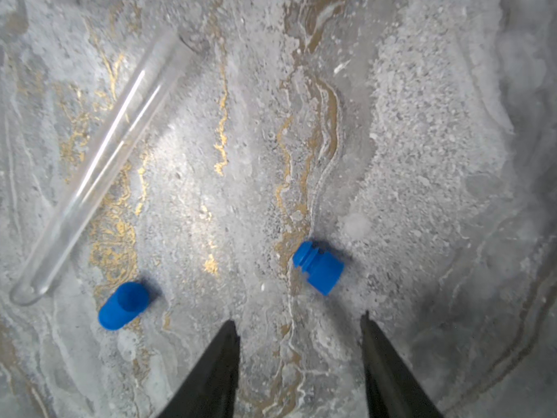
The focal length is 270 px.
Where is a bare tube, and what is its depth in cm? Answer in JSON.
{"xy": [168, 55], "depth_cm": 12.2}
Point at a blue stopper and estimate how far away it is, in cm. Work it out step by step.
Pixel: (127, 302)
Opposite edges: (111, 294), (134, 317)
Apparent span = √((134 - 111)² + (317 - 294)²) = 33 px
Physical span ≈ 1.5 cm
Distance = focal length · physical span / apparent span = 270 · 1.5 / 33 = 12.3 cm
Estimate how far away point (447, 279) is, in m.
0.125
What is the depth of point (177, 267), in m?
0.137
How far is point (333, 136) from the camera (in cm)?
12.1
